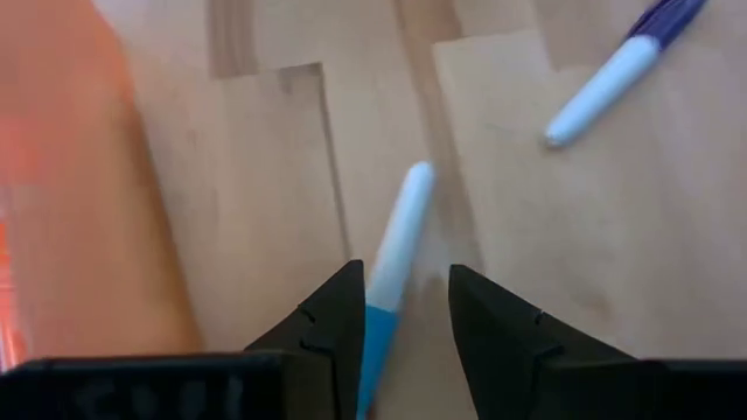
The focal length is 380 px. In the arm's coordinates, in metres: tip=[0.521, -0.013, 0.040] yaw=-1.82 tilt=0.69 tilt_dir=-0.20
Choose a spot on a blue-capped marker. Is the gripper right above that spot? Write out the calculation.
Blue-capped marker: at (396, 250)
Spot straight below the gripper: (410, 286)
Gap right in the picture ≈ -0.004 m
Gap up in the picture ≈ 0.011 m
Picture right, in the arm's axes = (cos(yaw), sin(yaw)) = (cos(-1.82), sin(-1.82)) = (-0.247, -0.969)
Picture up, in the arm's axes = (-sin(yaw), cos(yaw)) = (0.969, -0.247)
Move = gap right × picture right + gap up × picture up = -0.004 × (-0.247, -0.969) + 0.011 × (0.969, -0.247) = (0.012, 0.001) m
New position = tip + move = (0.521, -0.013) + (0.012, 0.001) = (0.533, -0.012) m
Length of the move = √(0.012² + 0.001²) = 0.012 m
Lined up (within 0.02 m)? 0.012 < 0.02, so yes
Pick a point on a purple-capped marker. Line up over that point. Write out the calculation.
Purple-capped marker: at (613, 70)
Spot straight below the gripper: (410, 286)
Gap right in the picture ≈ 0.076 m
Gap up in the picture ≈ 0.075 m
Picture right, in the arm's axes = (cos(yaw), sin(yaw)) = (cos(-1.82), sin(-1.82)) = (-0.247, -0.969)
Picture up, in the arm's axes = (-sin(yaw), cos(yaw)) = (0.969, -0.247)
Move = gap right × picture right + gap up × picture up = 0.076 × (-0.247, -0.969) + 0.075 × (0.969, -0.247) = (0.054, -0.092) m
New position = tip + move = (0.521, -0.013) + (0.054, -0.092) = (0.575, -0.105) m
Length of the move = √(0.054² + (-0.092)²) = 0.107 m
Already lined up (within 0.02 m)? 0.107 ≥ 0.02, so no
